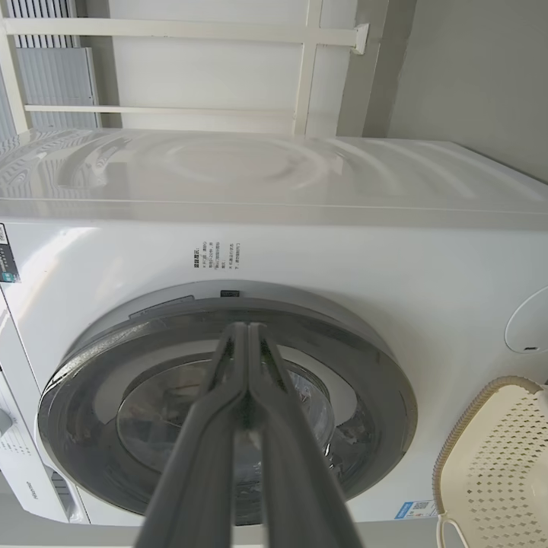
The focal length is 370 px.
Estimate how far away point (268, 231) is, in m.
0.344
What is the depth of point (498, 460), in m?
0.480
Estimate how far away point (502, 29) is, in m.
0.576
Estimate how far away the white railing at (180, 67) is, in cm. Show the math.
Actual span ≈ 75.9 cm
Opposite edges: (1, 67), (313, 67)
Span in pixels = 313 − 1 = 312 px
Depth = focal length × actual span ÷ span in pixels = 370 × 75.9 ÷ 312 = 90.0 cm
